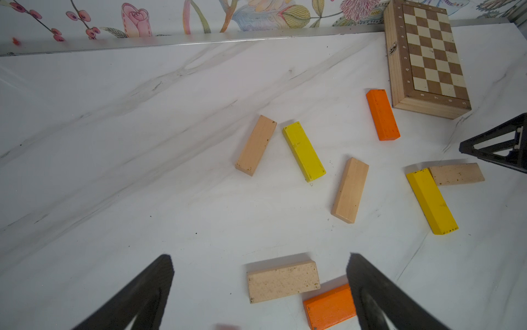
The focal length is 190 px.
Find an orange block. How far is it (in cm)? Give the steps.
Position in the image: (377, 98)
Edge pixels: (375, 89), (390, 140)
Apparent size = √((390 - 375)² + (140 - 89)²) = 53 px
True size ≈ 9.0 cm
Depth = focal length · true size / apparent size = 190 · 9.0 / 53 = 32.3 cm
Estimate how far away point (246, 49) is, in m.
0.35
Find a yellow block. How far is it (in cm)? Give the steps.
Position in the image: (436, 211)
Edge pixels: (421, 207), (442, 196)
Apparent size = √((442 - 421)² + (207 - 196)²) = 24 px
True size ≈ 3.4 cm
Depth = focal length · true size / apparent size = 190 · 3.4 / 24 = 26.9 cm
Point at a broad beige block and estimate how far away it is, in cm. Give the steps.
Position in the image: (289, 280)
Edge pixels: (248, 288), (317, 275)
Apparent size = √((317 - 248)² + (288 - 275)²) = 70 px
True size ≈ 8.7 cm
Depth = focal length · true size / apparent size = 190 · 8.7 / 70 = 23.6 cm
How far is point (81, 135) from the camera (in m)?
0.27
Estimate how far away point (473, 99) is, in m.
0.36
